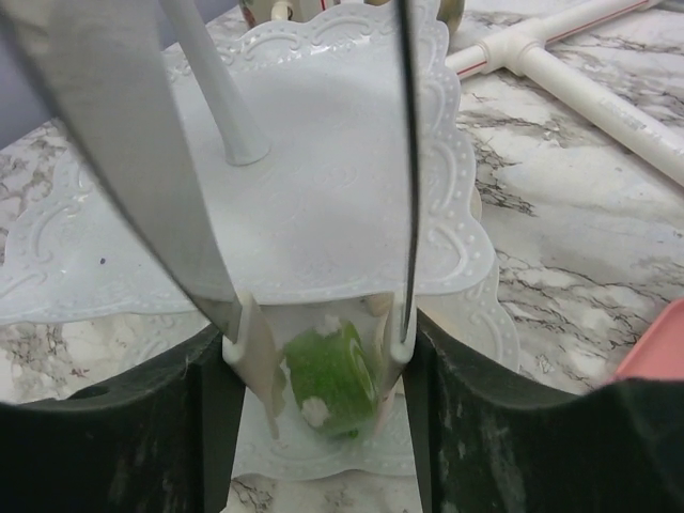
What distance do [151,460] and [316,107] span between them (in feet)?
0.56

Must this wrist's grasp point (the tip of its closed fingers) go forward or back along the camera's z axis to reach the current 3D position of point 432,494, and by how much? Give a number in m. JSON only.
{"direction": "back", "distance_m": 0.049}

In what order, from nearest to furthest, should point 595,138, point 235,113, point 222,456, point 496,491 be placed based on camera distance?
point 496,491
point 222,456
point 235,113
point 595,138

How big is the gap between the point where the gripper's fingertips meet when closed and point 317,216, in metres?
0.04

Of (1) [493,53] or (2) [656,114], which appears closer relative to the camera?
(2) [656,114]

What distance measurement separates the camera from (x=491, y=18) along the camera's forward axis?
48.8cm

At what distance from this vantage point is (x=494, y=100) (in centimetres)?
39.6

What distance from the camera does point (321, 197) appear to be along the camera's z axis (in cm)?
16.2

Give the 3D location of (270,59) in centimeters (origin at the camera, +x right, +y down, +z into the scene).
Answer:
(-4.2, -11.2, 23.2)

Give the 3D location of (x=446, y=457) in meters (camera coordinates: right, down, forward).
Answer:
(0.021, 0.041, 0.085)

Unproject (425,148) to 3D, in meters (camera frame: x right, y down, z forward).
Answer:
(0.030, -0.041, 0.156)

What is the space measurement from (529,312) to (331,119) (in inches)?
6.90

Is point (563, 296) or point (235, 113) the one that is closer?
point (235, 113)

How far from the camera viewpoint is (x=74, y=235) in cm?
17.3

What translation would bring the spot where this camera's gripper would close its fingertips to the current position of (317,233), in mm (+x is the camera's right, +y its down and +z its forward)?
(-4, -29, 0)

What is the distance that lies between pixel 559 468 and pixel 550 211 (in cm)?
30.0

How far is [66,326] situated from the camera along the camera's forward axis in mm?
324

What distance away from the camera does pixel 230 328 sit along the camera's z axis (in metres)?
0.11

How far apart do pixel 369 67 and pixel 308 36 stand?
1.95 inches

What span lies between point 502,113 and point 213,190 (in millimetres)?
306

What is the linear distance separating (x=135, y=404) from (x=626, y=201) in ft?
1.13

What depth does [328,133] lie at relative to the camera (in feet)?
0.61

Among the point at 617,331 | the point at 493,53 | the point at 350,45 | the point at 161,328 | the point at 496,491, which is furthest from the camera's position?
the point at 493,53

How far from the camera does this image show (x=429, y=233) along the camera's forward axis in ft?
0.44

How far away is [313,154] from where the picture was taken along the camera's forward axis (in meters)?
0.18

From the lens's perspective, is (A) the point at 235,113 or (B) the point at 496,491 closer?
(B) the point at 496,491

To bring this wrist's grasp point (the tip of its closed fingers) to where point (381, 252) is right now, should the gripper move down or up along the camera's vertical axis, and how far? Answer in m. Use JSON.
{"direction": "up", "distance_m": 0.022}
